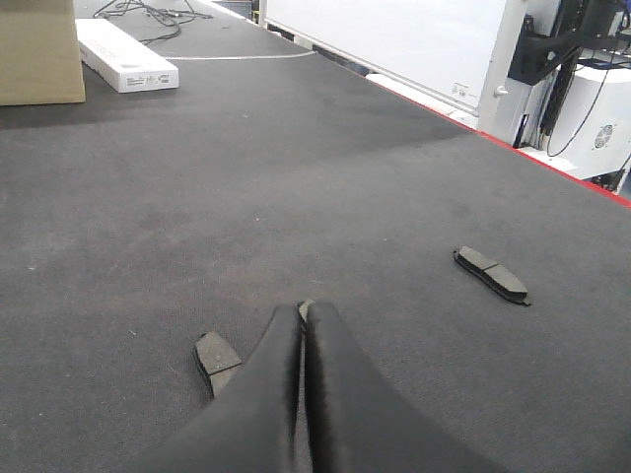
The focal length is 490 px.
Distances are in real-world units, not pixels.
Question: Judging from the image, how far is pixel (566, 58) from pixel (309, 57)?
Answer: Approx. 80.4cm

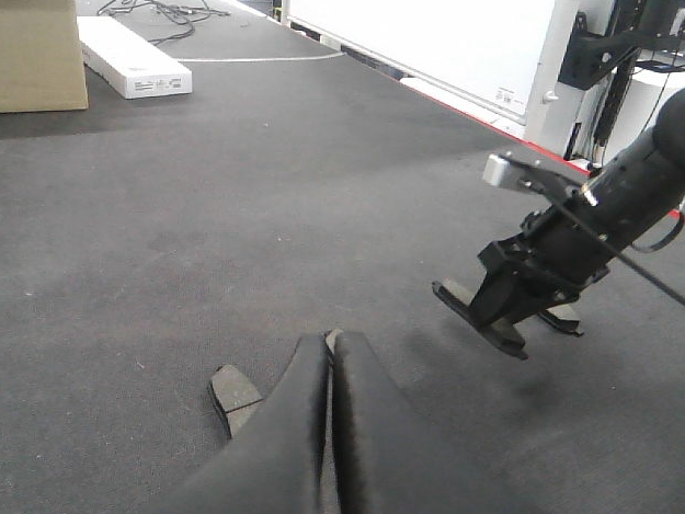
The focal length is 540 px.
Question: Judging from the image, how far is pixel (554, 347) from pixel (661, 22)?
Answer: Approx. 131.1cm

